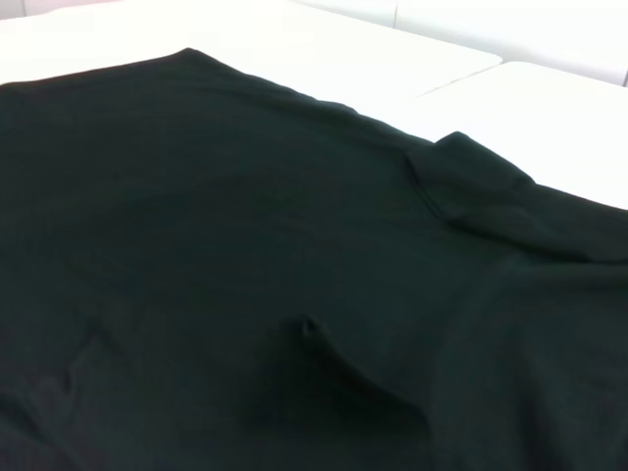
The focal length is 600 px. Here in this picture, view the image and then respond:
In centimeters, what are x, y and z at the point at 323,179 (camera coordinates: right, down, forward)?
(1.3, -4.8, 47.9)

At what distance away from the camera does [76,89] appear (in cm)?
60.6

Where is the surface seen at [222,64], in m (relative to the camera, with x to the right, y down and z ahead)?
(-0.099, -0.202, 0.695)

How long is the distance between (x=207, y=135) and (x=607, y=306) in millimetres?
342

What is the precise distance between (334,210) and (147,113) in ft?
0.758

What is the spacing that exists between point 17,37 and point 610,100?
0.750m

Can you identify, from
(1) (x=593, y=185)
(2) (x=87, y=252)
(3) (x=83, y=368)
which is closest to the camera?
(3) (x=83, y=368)

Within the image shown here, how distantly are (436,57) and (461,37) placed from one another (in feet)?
0.413

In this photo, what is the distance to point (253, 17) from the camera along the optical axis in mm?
969

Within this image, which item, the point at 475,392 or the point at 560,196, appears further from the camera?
the point at 560,196

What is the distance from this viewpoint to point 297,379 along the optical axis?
301mm

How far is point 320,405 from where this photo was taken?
0.288 m

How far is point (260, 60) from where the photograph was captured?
0.774 meters

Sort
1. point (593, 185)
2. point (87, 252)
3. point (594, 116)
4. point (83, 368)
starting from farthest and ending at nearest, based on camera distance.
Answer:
point (594, 116)
point (593, 185)
point (87, 252)
point (83, 368)

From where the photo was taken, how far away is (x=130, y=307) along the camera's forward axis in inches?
13.37

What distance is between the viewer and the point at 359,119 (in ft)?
1.897

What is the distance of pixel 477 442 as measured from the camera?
278 millimetres

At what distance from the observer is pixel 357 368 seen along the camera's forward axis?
30.9 cm

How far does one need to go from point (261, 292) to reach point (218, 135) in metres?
0.219

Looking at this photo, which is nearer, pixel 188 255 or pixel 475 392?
pixel 475 392

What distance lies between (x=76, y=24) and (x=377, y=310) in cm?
69.6

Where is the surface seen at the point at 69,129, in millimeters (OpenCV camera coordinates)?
(-207, -96, 525)

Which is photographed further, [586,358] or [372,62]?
[372,62]
